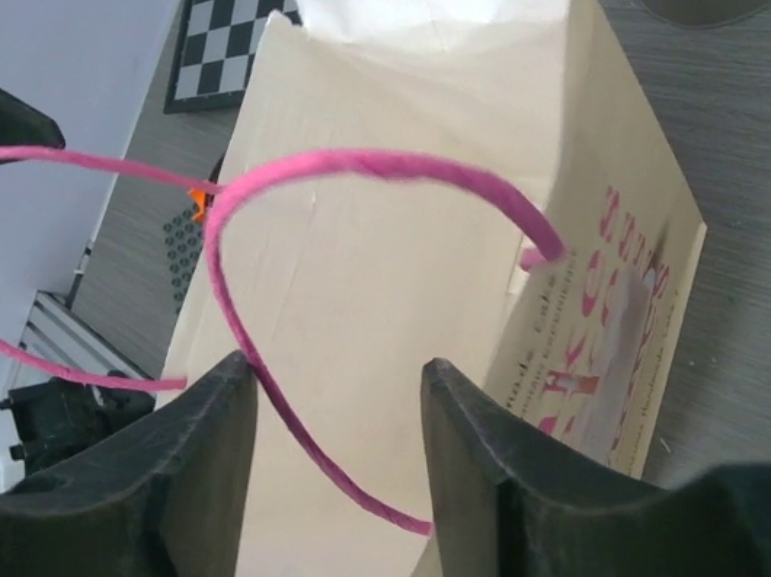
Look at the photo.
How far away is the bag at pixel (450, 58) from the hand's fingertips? 0.113 metres
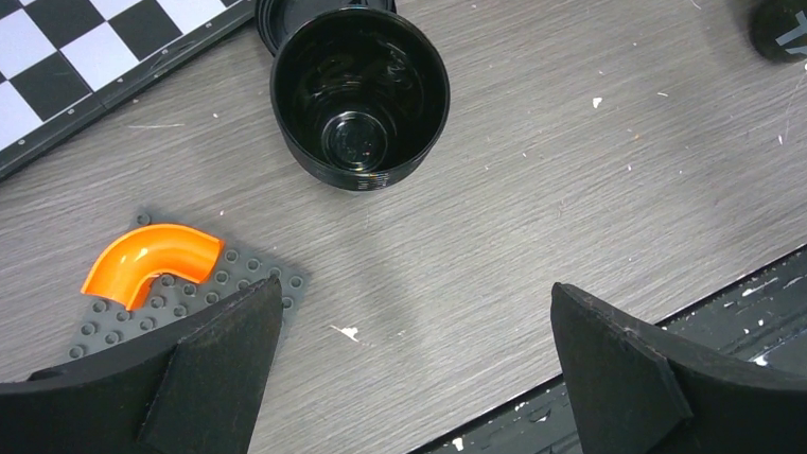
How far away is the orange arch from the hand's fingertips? 0.224 metres
